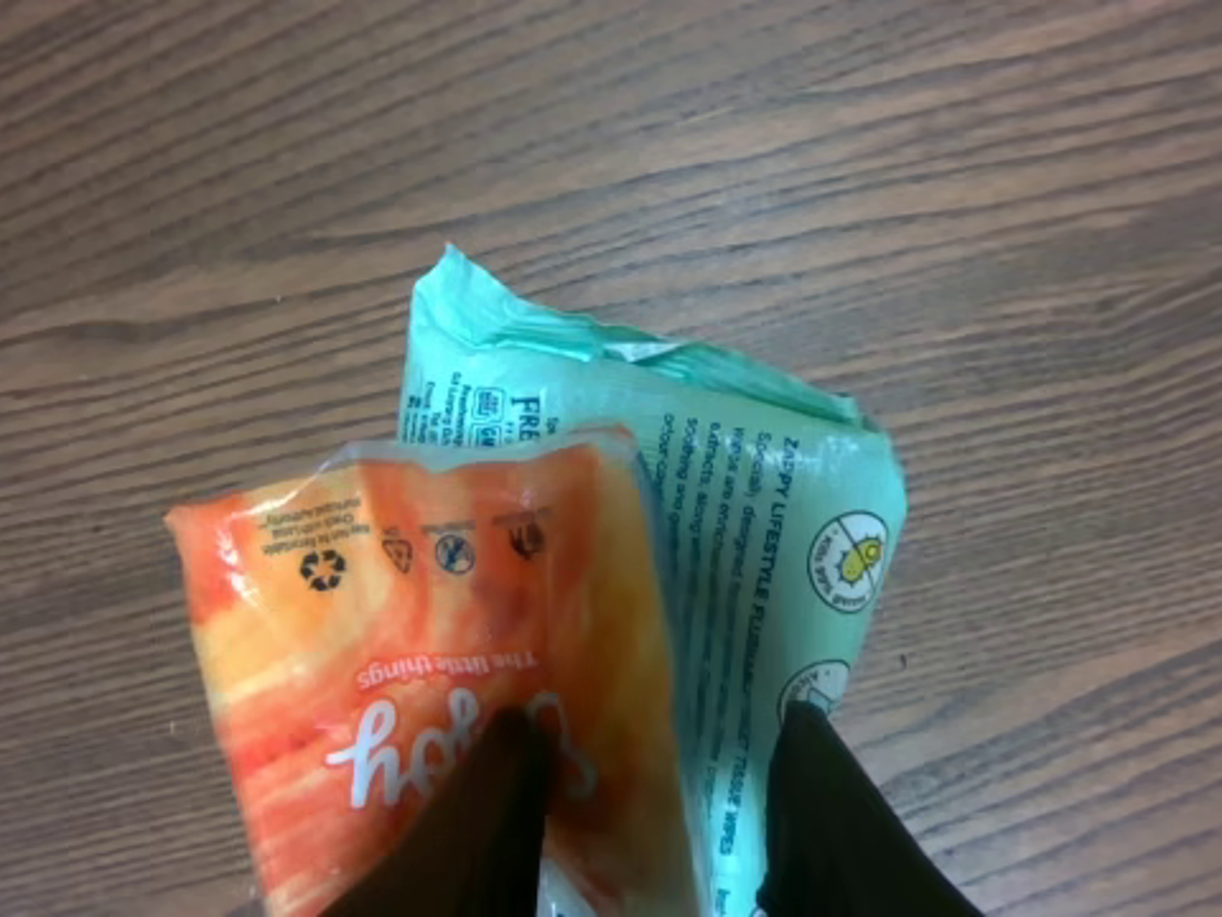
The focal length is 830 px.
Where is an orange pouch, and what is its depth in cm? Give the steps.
Position in the image: (426, 594)
Edge pixels: (215, 716), (667, 663)
Apparent span = sqrt((667 - 215)^2 + (716 - 663)^2) = 455 px
Real span ≈ 5.1 cm
Distance from the camera = focal length * real span / apparent span = 830 * 5.1 / 455 = 9.3 cm
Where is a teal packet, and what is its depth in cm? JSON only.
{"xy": [777, 482], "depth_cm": 10.1}
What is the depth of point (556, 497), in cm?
8.5
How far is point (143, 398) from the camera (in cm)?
22.2
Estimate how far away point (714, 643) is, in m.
0.11
